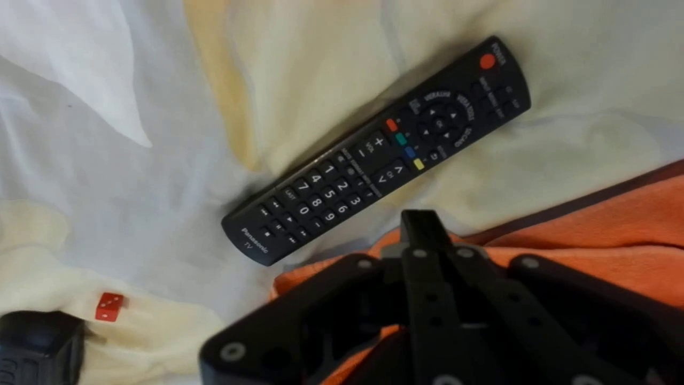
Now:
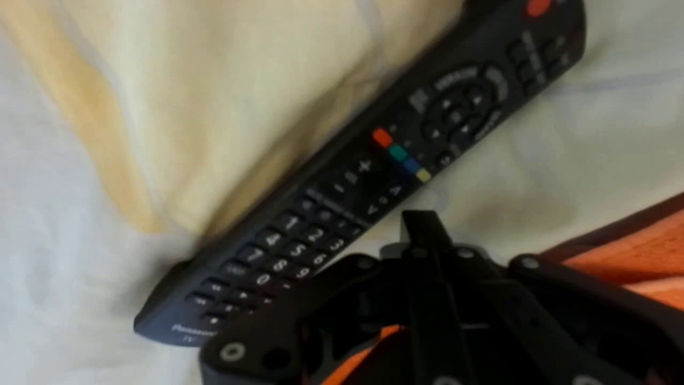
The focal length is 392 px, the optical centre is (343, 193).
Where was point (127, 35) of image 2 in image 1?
[263, 57]
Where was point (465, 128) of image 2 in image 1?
[446, 135]
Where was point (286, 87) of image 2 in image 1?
[345, 97]
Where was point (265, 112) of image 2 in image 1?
[331, 109]
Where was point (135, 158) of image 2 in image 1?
[251, 126]
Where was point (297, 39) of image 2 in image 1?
[356, 71]
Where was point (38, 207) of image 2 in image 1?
[189, 148]
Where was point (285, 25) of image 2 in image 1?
[351, 62]
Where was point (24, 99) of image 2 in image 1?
[199, 85]
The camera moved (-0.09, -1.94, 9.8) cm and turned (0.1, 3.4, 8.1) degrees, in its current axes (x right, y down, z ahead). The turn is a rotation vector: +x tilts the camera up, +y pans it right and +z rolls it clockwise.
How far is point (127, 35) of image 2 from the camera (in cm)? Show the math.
Same point in image 1: (263, 57)
Lens distortion: small
Without the rotation = (263, 57) rotated by (-0.1, -3.4, -8.1) degrees = (220, 70)
Parallax in x = 220 - 127 = 93 px
Pixels from centre = 220 - 343 = -123 px
Depth = (focal length · move right - pixels from centre · move ahead) / parallax = (392 · (-0.09) - (-123) · 9.8) / 93 = (-35.28 - (-1205.4)) / 93 = 1170.12 / 93 = 12.6 cm
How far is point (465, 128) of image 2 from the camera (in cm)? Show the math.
Same point in image 1: (446, 135)
Lens distortion: small
Without the rotation = (446, 135) rotated by (-0.1, -3.4, -8.1) degrees = (413, 124)
Parallax in x = 413 - 465 = -52 px
Pixels from centre = 413 - 343 = 70 px
Depth = (focal length · move right - pixels from centre · move ahead) / parallax = (392 · (-0.09) - 70 · 9.8) / (-52) = (-35.28 - 686) / (-52) = -721.28 / (-52) = 13.9 cm
